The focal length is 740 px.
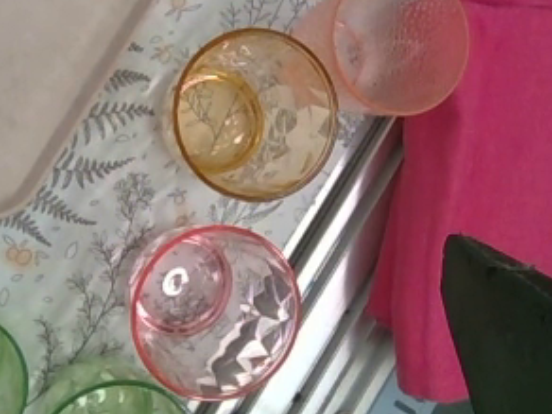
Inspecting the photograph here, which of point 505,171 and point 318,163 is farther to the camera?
point 505,171

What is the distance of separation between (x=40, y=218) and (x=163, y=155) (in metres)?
0.079

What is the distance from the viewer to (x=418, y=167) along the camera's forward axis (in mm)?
446

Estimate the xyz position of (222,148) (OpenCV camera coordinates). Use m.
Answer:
(-0.032, -0.035, 0.436)

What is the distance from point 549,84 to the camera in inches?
17.89

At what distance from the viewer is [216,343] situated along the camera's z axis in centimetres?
41.4

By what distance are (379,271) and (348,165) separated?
68 mm

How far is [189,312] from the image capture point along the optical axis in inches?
17.34

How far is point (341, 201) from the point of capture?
0.473 metres

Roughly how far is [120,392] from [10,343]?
8.6cm

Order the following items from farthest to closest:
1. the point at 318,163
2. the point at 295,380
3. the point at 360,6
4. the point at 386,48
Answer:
the point at 295,380 → the point at 386,48 → the point at 360,6 → the point at 318,163

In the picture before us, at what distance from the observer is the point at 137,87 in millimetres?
422

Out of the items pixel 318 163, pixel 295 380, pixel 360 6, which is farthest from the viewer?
pixel 295 380

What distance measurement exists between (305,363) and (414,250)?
0.101m

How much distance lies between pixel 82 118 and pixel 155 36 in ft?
0.222

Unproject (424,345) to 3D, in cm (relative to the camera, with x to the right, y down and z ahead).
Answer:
(8.3, 7.7, 43.5)

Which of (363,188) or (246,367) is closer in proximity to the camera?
(246,367)

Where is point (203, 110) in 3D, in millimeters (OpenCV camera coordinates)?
(-43, -57, 433)

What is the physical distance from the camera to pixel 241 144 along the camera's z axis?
43.7cm

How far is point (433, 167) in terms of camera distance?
441 mm

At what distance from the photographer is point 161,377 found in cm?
35.0

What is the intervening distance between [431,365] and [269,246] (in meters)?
0.135

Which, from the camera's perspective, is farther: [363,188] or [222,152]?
[363,188]
